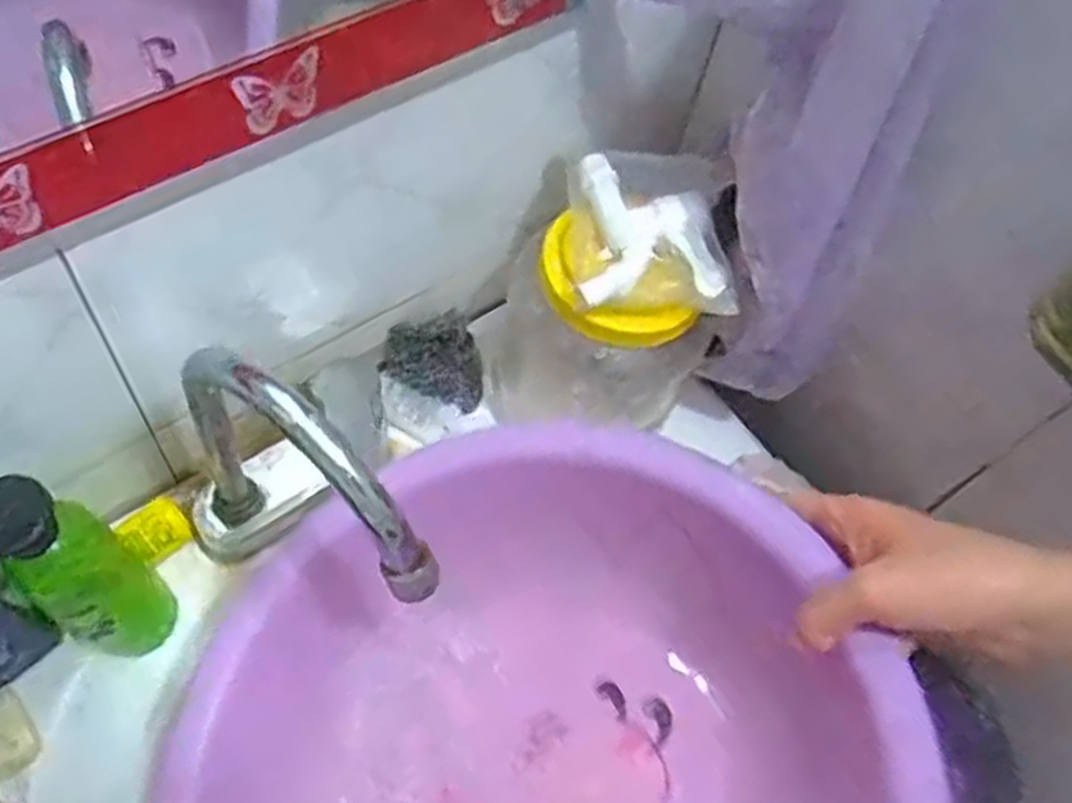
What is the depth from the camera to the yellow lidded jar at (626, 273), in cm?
61.6
